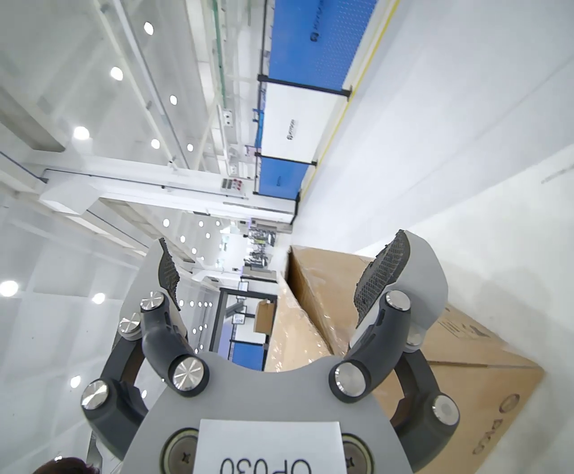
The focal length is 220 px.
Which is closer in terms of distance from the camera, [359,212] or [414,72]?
[414,72]

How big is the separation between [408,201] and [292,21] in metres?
2.00

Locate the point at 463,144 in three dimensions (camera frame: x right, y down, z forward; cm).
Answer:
(88.1, -40.4, 91.4)

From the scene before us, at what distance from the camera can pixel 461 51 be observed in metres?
0.92

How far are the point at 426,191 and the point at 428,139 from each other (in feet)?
0.98

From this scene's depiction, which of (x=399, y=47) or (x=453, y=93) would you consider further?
(x=399, y=47)

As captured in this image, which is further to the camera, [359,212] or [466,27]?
[359,212]

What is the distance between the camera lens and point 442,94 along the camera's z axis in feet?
3.43

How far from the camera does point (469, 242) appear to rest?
198 mm

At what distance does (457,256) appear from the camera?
0.21 metres

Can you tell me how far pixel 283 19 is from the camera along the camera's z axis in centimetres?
189.0

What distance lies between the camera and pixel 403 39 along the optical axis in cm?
142.4

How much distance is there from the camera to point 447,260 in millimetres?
223

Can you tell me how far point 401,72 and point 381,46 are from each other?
0.63 meters

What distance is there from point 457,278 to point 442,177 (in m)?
1.10

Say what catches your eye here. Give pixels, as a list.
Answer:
- cardboard box [314,297]

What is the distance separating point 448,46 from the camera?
1004 millimetres

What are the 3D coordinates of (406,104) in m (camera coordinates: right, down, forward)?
(0.907, -0.862, 1.372)
